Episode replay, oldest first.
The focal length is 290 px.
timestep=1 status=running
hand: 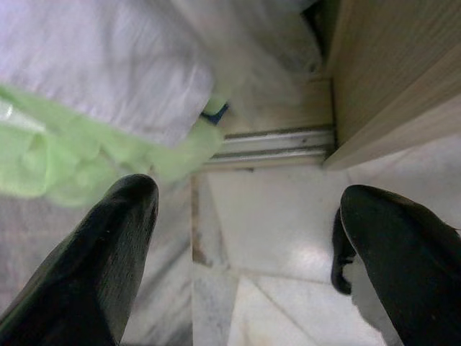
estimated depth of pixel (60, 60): 17.8 cm.
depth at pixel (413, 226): 6.9 cm.
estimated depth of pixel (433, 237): 6.5 cm.
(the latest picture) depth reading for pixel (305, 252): 63.5 cm.
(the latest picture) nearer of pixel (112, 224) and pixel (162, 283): Pixel (112, 224).
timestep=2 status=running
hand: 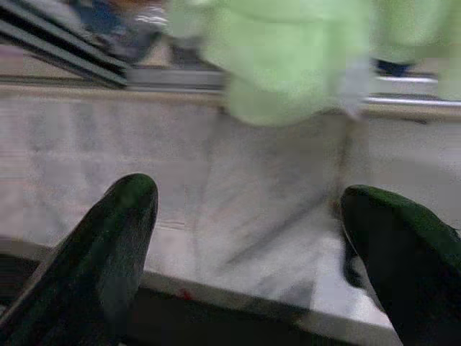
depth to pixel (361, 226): 9.0 cm.
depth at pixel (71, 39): 49.9 cm.
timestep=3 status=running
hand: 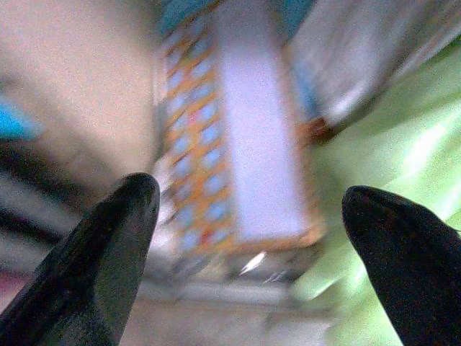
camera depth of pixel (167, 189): 41.0 cm.
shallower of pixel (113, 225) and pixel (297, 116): Pixel (113, 225).
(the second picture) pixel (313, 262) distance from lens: 64.7 cm.
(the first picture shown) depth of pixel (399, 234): 7.3 cm.
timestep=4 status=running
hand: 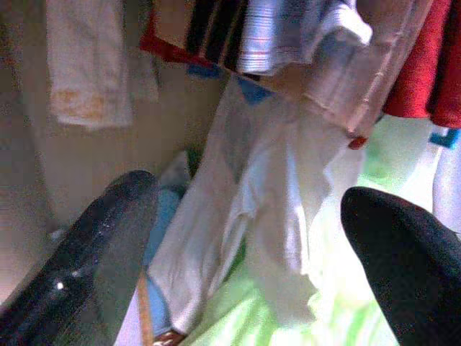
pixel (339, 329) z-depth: 26.6 cm.
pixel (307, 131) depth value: 22.8 cm.
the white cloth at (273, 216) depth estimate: 27.6 cm.
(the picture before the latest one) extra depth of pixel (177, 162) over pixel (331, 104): 9.9 cm.
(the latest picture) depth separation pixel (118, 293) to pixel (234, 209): 25.4 cm.
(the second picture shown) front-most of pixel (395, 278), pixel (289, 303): Pixel (395, 278).
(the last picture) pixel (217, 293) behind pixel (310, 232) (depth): 12.3 cm.
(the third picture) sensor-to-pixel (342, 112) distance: 31.5 cm.
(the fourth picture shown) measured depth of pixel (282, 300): 28.0 cm.
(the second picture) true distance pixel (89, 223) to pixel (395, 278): 7.6 cm.
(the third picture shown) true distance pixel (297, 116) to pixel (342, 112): 4.8 cm.
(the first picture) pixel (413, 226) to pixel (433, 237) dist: 0.5 cm.
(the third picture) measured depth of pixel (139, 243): 8.4 cm.
